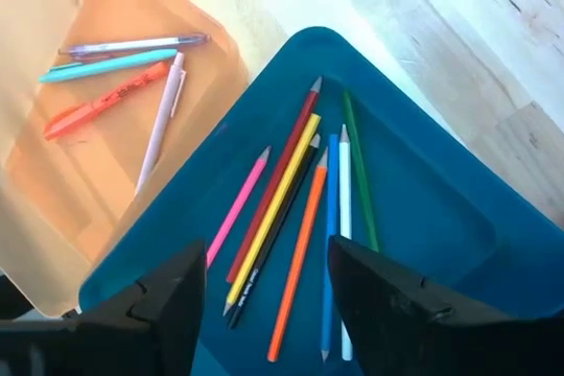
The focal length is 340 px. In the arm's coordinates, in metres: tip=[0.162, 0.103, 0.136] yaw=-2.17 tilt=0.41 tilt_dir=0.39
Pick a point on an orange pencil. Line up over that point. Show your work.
Orange pencil: at (321, 171)
Where the gripper would land: (316, 190)
Error right in the picture: about 0.003 m
Error up in the picture: about 0.014 m
Picture right, in the arm's axes = (cos(yaw), sin(yaw)) = (cos(-2.17), sin(-2.17)) = (-0.564, -0.826)
Picture up, in the arm's axes = (-sin(yaw), cos(yaw)) = (0.826, -0.564)
Move = error right * picture right + error up * picture up = 0.003 * (-0.564, -0.826) + 0.014 * (0.826, -0.564) = (0.010, -0.010) m
Target = tip + move = (0.162, 0.103) + (0.010, -0.010) = (0.172, 0.093) m
Length of the move = sqrt(0.010^2 + (-0.010)^2) = 0.014 m
Already lined up (within 0.02 m)? 0.014 < 0.02, so yes
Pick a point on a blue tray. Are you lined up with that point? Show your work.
Blue tray: at (462, 230)
Where the gripper would land: (316, 190)
Error right in the picture: about 0.095 m
Error up in the picture: about -0.024 m
Picture right, in the arm's axes = (cos(yaw), sin(yaw)) = (cos(-2.17), sin(-2.17)) = (-0.564, -0.826)
Picture up, in the arm's axes = (-sin(yaw), cos(yaw)) = (0.826, -0.564)
Move = error right * picture right + error up * picture up = 0.095 * (-0.564, -0.826) + (-0.024) * (0.826, -0.564) = (-0.073, -0.065) m
Target = tip + move = (0.162, 0.103) + (-0.073, -0.065) = (0.089, 0.038) m
Length of the move = sqrt((-0.073)^2 + (-0.065)^2) = 0.098 m
Lined up (within 0.02 m)? 0.098 >= 0.02, so no
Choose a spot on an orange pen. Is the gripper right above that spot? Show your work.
Orange pen: at (81, 114)
Where the gripper would land: (316, 190)
Error right in the picture: about -0.209 m
Error up in the picture: about 0.058 m
Picture right, in the arm's axes = (cos(yaw), sin(yaw)) = (cos(-2.17), sin(-2.17)) = (-0.564, -0.826)
Picture up, in the arm's axes = (-sin(yaw), cos(yaw)) = (0.826, -0.564)
Move = error right * picture right + error up * picture up = -0.209 * (-0.564, -0.826) + 0.058 * (0.826, -0.564) = (0.166, 0.140) m
Target = tip + move = (0.162, 0.103) + (0.166, 0.140) = (0.328, 0.243) m
Length of the move = sqrt(0.166^2 + 0.140^2) = 0.217 m
Lined up (within 0.02 m)? 0.217 >= 0.02, so no
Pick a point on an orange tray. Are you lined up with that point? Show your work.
Orange tray: at (36, 193)
Where the gripper would land: (316, 190)
Error right in the picture: about -0.278 m
Error up in the picture: about -0.019 m
Picture right, in the arm's axes = (cos(yaw), sin(yaw)) = (cos(-2.17), sin(-2.17)) = (-0.564, -0.826)
Picture up, in the arm's axes = (-sin(yaw), cos(yaw)) = (0.826, -0.564)
Move = error right * picture right + error up * picture up = -0.278 * (-0.564, -0.826) + (-0.019) * (0.826, -0.564) = (0.141, 0.240) m
Target = tip + move = (0.162, 0.103) + (0.141, 0.240) = (0.303, 0.343) m
Length of the move = sqrt(0.141^2 + 0.240^2) = 0.278 m
Lined up (within 0.02 m)? 0.278 >= 0.02, so no
